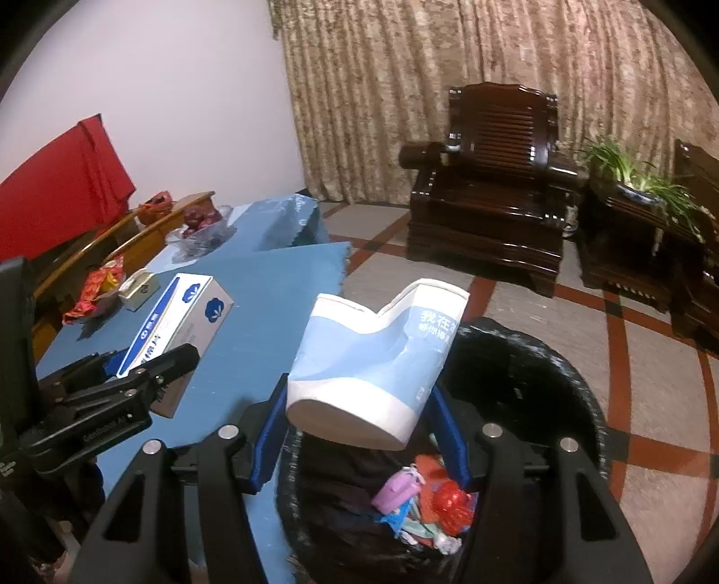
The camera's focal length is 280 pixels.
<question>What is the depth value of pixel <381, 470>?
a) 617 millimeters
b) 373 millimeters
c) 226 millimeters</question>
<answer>b</answer>
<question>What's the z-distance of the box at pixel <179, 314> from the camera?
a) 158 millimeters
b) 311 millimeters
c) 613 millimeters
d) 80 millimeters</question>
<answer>a</answer>
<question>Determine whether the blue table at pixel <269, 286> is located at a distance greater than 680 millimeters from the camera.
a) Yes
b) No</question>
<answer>b</answer>
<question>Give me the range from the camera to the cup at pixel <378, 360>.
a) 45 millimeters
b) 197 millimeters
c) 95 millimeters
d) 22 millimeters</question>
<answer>c</answer>
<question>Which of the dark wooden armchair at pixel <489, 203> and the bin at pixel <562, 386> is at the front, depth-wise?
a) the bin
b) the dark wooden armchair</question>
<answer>a</answer>
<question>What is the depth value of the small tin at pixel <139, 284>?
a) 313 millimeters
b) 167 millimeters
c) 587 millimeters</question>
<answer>c</answer>
